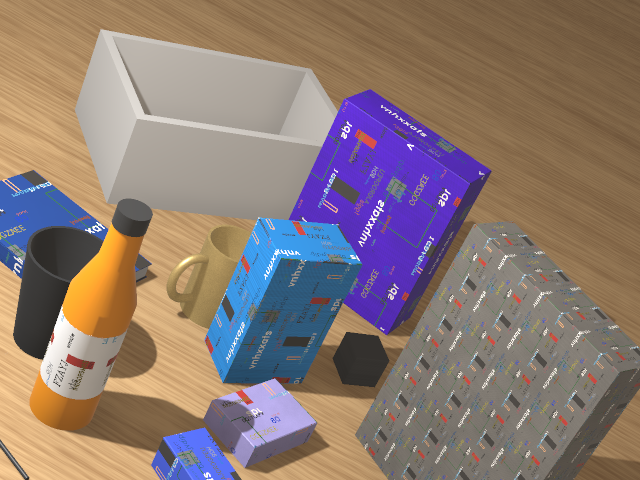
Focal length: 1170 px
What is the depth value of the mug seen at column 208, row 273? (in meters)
It's roughly 1.23 m from the lens.
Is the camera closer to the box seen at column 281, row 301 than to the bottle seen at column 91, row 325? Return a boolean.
False
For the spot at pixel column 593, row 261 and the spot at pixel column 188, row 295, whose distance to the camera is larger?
The spot at pixel column 593, row 261, by depth.
